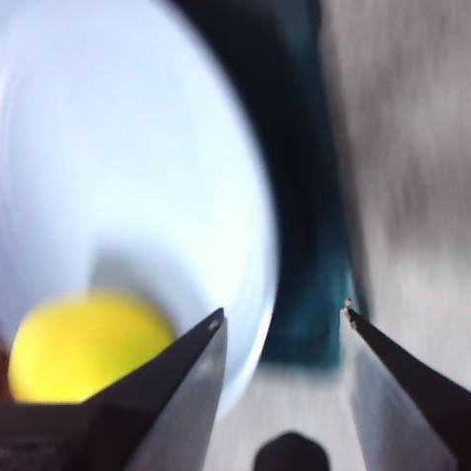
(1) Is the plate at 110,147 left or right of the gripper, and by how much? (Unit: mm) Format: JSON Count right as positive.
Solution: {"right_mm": -73}
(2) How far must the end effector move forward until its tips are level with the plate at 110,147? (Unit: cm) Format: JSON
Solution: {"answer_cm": 8.1}
